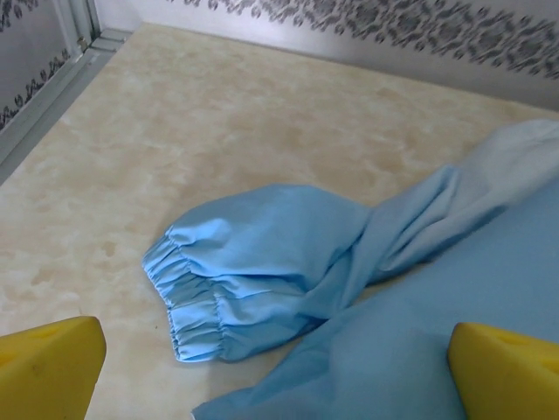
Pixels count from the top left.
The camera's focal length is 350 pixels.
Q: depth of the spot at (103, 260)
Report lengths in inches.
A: 10.3 in
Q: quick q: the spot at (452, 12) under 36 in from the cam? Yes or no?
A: yes
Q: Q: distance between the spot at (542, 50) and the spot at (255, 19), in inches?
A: 16.2 in
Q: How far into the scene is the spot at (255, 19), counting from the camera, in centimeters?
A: 48.3 cm
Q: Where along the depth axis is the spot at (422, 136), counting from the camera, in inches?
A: 16.8 in
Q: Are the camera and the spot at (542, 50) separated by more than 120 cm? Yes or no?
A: no
